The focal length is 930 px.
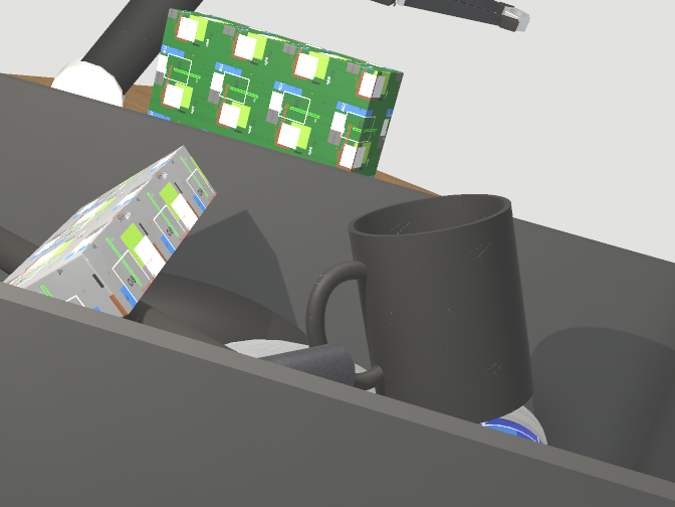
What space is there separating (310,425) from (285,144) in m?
0.462

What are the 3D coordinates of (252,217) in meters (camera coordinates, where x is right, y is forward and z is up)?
(-0.064, 0.702, 0.027)

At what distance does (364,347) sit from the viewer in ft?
2.359

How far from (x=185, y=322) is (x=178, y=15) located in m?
0.277

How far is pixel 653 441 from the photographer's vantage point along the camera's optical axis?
694mm

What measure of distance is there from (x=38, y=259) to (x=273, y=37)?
1.053 feet

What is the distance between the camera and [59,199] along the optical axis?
2.346 feet

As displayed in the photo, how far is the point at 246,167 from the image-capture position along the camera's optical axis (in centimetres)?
69.3

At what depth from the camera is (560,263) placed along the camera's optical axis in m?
0.686

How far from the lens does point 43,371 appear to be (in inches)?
12.71

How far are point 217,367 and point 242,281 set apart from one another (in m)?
0.402

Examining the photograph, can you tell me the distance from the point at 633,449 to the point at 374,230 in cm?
32.1

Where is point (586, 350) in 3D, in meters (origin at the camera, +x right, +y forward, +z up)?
(0.185, 0.701, -0.072)

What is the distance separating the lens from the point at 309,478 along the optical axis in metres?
0.322

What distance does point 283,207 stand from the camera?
2.288ft

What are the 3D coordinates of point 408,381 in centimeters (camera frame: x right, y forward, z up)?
(3.7, 48.3, -6.6)

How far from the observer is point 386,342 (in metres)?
0.485

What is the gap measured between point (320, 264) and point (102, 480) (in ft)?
1.273
